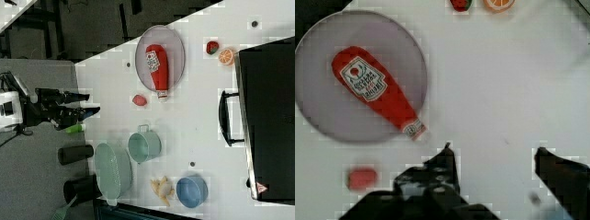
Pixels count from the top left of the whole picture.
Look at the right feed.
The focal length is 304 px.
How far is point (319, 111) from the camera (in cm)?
55.4
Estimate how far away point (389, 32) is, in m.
0.556
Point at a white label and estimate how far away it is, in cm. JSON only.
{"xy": [374, 91], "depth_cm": 52.0}
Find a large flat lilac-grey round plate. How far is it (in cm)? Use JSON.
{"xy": [314, 104], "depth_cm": 55.1}
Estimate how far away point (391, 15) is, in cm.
56.9
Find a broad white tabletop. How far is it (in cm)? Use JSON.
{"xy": [500, 84], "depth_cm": 58.2}
